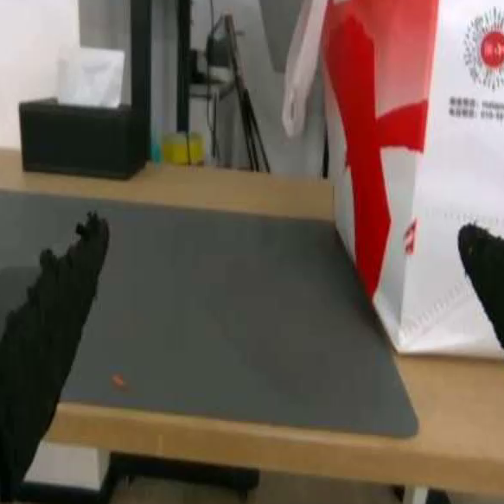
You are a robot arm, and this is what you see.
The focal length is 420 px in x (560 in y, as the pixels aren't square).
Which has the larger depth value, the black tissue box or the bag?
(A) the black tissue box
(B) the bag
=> (A)
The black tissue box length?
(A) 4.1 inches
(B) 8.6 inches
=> (B)
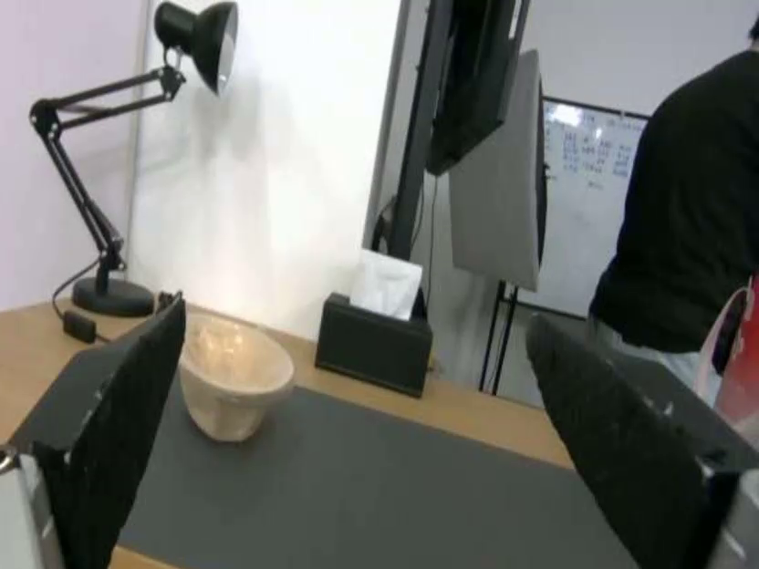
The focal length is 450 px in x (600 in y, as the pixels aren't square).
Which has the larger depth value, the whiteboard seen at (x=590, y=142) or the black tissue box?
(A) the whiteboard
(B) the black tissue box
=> (A)
